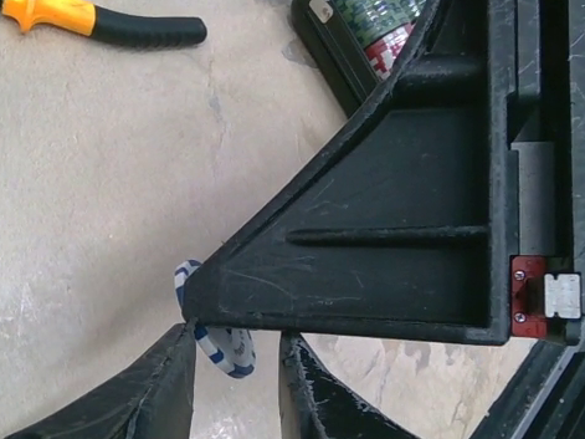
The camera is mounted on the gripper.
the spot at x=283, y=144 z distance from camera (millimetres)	297
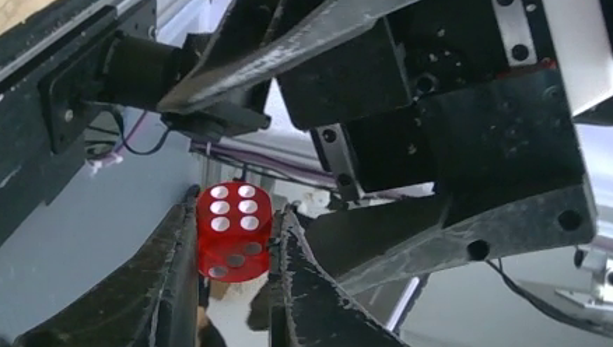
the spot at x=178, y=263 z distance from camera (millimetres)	104
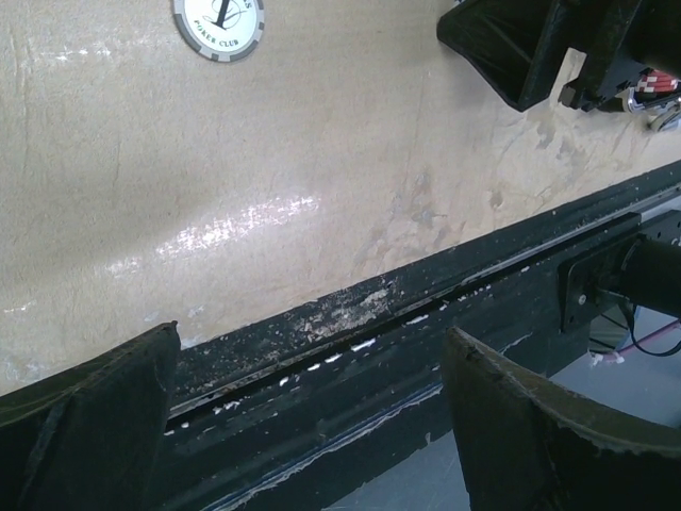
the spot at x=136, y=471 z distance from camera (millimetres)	113
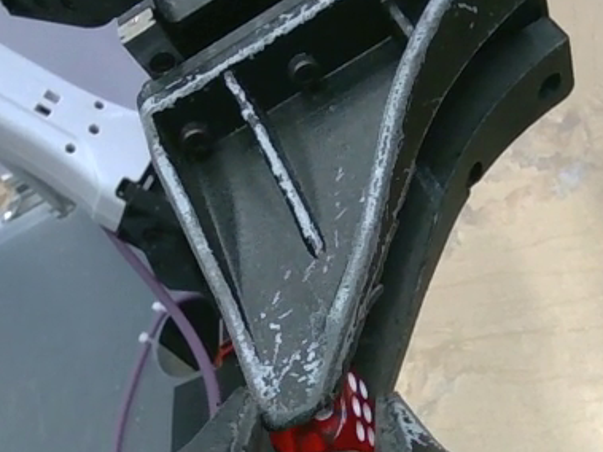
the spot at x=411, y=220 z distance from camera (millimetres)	159
